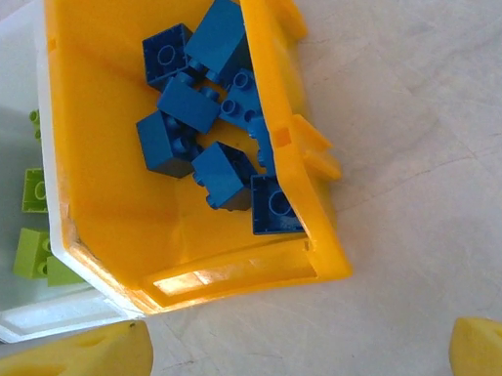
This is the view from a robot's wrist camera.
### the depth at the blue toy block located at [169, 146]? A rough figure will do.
9 inches

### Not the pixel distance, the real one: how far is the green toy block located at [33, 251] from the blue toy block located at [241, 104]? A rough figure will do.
7 inches

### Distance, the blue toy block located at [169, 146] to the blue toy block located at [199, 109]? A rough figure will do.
1 inch

